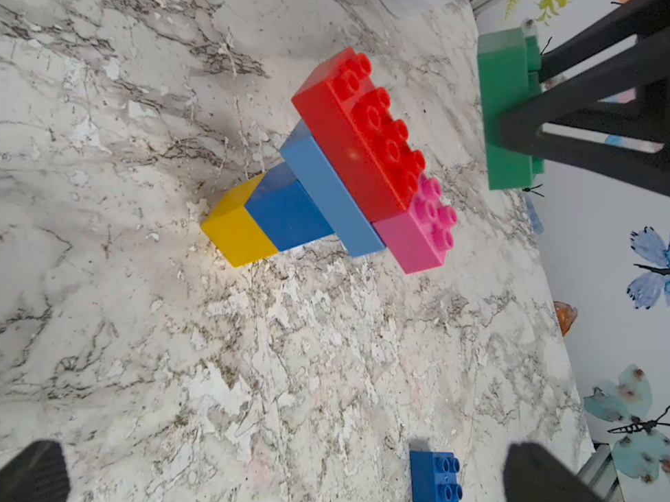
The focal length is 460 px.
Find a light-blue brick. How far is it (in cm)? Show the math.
Position in the image: (300, 151)
Edge pixels: (290, 135), (368, 254)
Span in the image = √((368 − 290)² + (254 − 135)²) = 142 px
Actual span ≈ 6.7 cm
Depth = focal length × actual span ÷ span in the image = 460 × 6.7 ÷ 142 = 21.7 cm
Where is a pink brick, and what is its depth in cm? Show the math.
Position in the image: (414, 232)
Edge pixels: (390, 250), (451, 208)
Span in the image = √((451 − 390)² + (250 − 208)²) = 74 px
Actual span ≈ 3.4 cm
Depth = focal length × actual span ÷ span in the image = 460 × 3.4 ÷ 74 = 21.1 cm
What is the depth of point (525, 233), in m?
0.667
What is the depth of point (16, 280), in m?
0.190
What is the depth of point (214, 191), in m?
0.279
